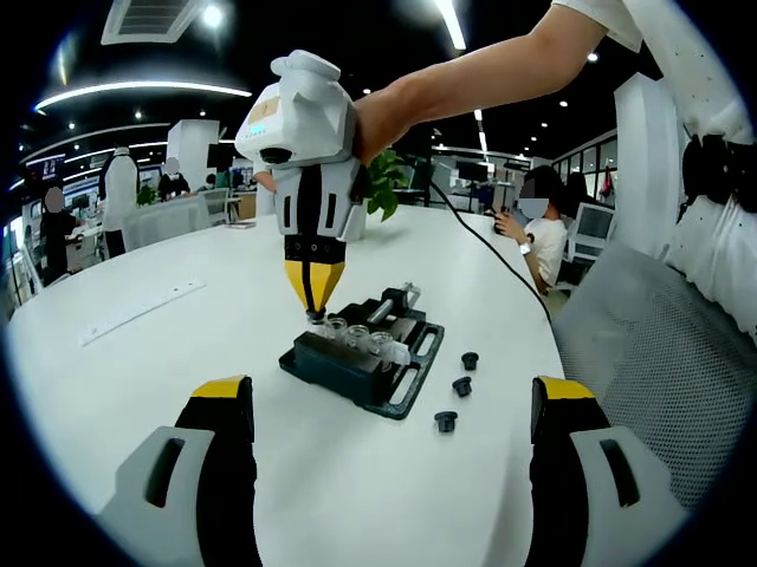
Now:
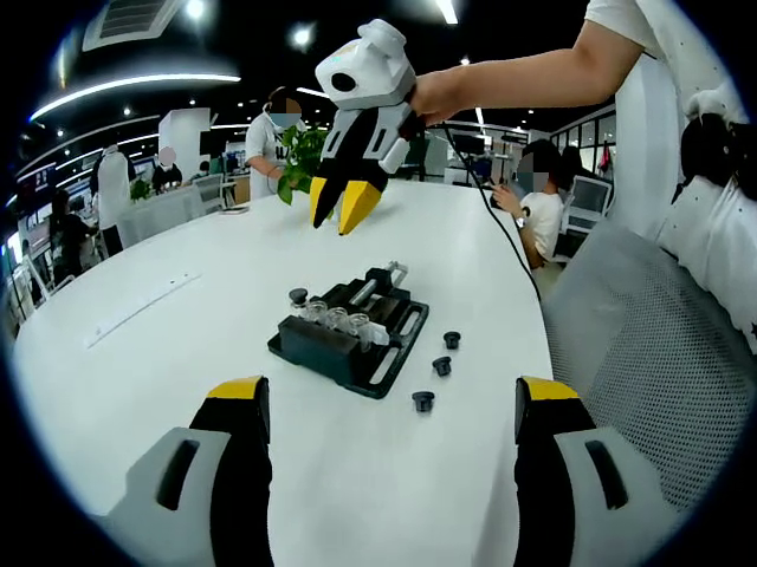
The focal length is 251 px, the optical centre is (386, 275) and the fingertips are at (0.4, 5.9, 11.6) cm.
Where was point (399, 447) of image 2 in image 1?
[422, 467]
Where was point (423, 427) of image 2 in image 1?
[446, 447]
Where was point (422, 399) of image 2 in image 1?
[446, 419]
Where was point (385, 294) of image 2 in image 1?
[400, 315]
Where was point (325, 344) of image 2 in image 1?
[344, 362]
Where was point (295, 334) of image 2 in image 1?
[310, 351]
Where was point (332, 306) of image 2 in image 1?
[352, 324]
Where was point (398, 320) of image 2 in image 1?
[414, 341]
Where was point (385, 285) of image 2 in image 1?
[400, 306]
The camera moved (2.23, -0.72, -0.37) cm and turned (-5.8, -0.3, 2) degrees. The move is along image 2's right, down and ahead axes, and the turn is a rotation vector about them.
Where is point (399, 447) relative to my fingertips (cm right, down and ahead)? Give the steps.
Match in image 1: (422, 467)
Lens distortion: too large to triangulate
Estimated depth ≈ 15.8 cm
Right of the camera ≈ 0.9 cm
Down from the camera ≈ 13.1 cm
Offset = (right, down, depth) − fingertips = (0.9, 13.1, 15.8) − (0.4, 5.9, 11.6) = (0.5, 7.2, 4.2) cm
Would the fingertips close on that exact spot? no
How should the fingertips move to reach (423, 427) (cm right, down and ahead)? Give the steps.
Match in image 1: (446, 447)
Lens distortion: too large to triangulate
Estimated depth ≈ 17.4 cm
Right of the camera ≈ 3.0 cm
Down from the camera ≈ 12.4 cm
Offset = (right, down, depth) − fingertips = (3.0, 12.4, 17.4) − (0.4, 5.9, 11.6) = (2.6, 6.5, 5.8) cm
Would the fingertips close on that exact spot? no
